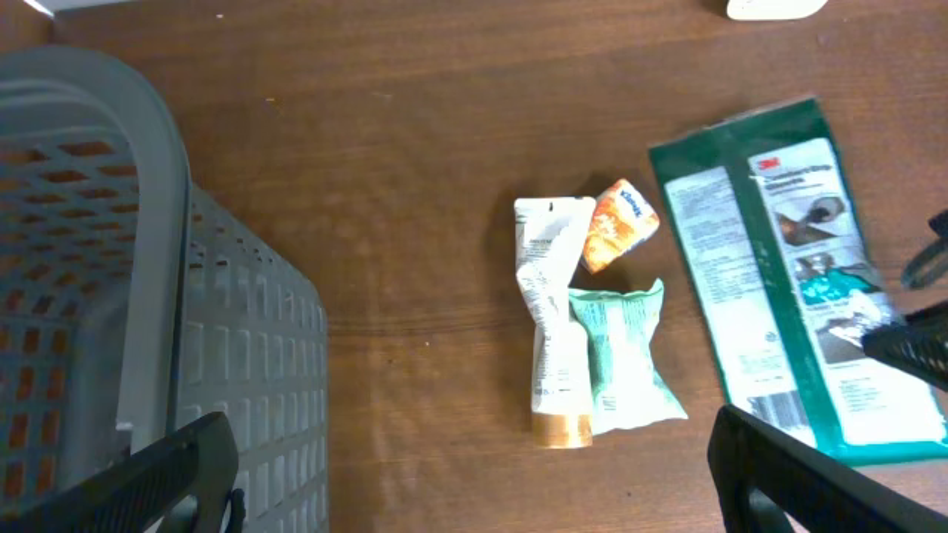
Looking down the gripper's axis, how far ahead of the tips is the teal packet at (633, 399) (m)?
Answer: 0.220 metres
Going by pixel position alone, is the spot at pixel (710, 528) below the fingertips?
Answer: yes
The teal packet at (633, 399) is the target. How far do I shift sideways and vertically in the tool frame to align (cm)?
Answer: right by 12.3 centimetres / down by 18.5 centimetres
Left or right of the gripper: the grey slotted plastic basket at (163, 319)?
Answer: left
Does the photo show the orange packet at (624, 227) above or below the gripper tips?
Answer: above
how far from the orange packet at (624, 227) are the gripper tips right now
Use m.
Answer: 0.355 metres
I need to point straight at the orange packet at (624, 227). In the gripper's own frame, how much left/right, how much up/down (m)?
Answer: right by 0.129 metres / down by 0.081 metres
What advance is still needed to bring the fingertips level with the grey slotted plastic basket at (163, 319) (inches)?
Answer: 2.7 inches
